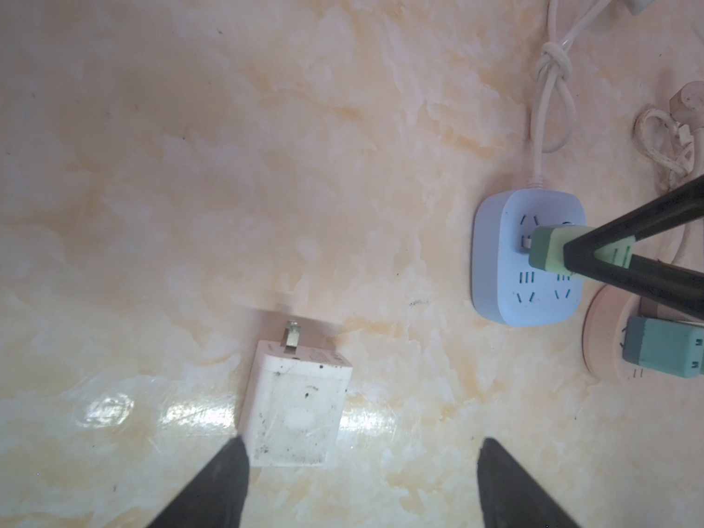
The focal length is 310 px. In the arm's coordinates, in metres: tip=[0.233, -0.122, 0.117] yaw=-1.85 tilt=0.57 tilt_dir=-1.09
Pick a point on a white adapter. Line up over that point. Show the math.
White adapter: at (289, 421)
Where the gripper would land: (293, 367)
Error right in the picture: about -0.002 m
Error up in the picture: about -0.028 m
Picture right, in the arm's axes = (cos(yaw), sin(yaw)) = (cos(-1.85), sin(-1.85)) = (-0.276, -0.961)
Picture up, in the arm's axes = (-sin(yaw), cos(yaw)) = (0.961, -0.276)
Move = error right * picture right + error up * picture up = -0.002 * (-0.276, -0.961) + (-0.028) * (0.961, -0.276) = (-0.026, 0.010) m
New position = tip + move = (0.233, -0.122) + (-0.026, 0.010) = (0.207, -0.112) m
Length of the move = sqrt((-0.026)^2 + 0.010^2) = 0.028 m
Lined up before the move (within 0.02 m)? 0.028 >= 0.02, so no
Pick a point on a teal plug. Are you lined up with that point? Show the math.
Teal plug: at (664, 345)
Where the gripper would land: (293, 367)
Error right in the picture: about 0.314 m
Error up in the picture: about -0.019 m, after correcting for the viewing angle (in raw pixels, the point is above the landing spot)
Picture right, in the arm's axes = (cos(yaw), sin(yaw)) = (cos(-1.85), sin(-1.85)) = (-0.276, -0.961)
Picture up, in the arm's axes = (-sin(yaw), cos(yaw)) = (0.961, -0.276)
Move = error right * picture right + error up * picture up = 0.314 * (-0.276, -0.961) + (-0.019) * (0.961, -0.276) = (-0.105, -0.297) m
New position = tip + move = (0.233, -0.122) + (-0.105, -0.297) = (0.128, -0.419) m
Length of the move = sqrt((-0.105)^2 + (-0.297)^2) = 0.315 m
Lined up (within 0.02 m)? 0.315 >= 0.02, so no
